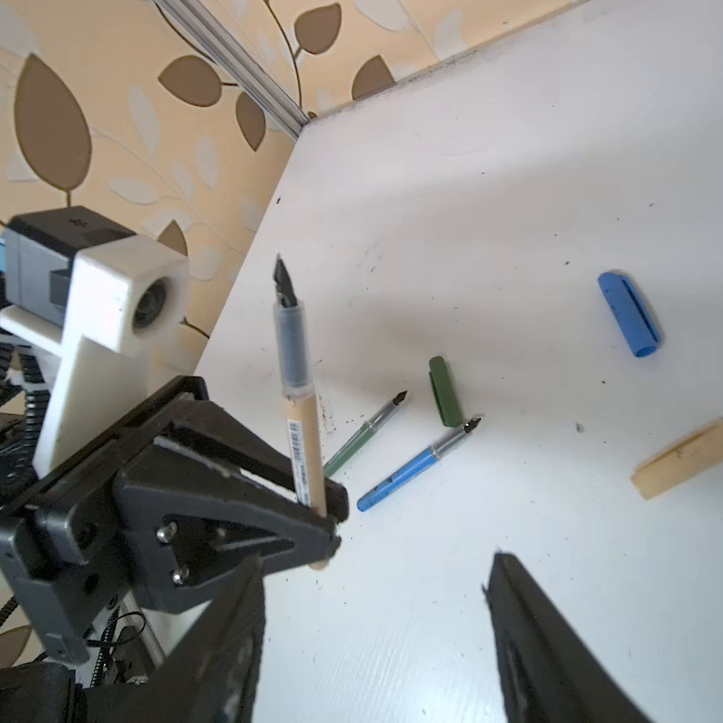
A tool is carried from the blue cap at [629, 315] straight over to the green pen at [364, 433]. Does it head left or right in the picture?

left

Sweeping the blue pen at [411, 464] farther from the tan cap at [696, 454]: fingers go on which side of the blue pen at [411, 464], left or right, in the camera view?

right

Turning the picture 90 degrees clockwise into portrait, which half would hold the blue cap at [629, 315], the bottom or top?

bottom

False or true: from the camera, it is false that the tan cap at [696, 454] is right of the green pen at [364, 433]?

false

Suppose a hand presses on the camera-view right side of the green cap at [444, 392] and shoves it sideways; will the green cap at [444, 392] go away from the gripper or toward the gripper?

toward the gripper

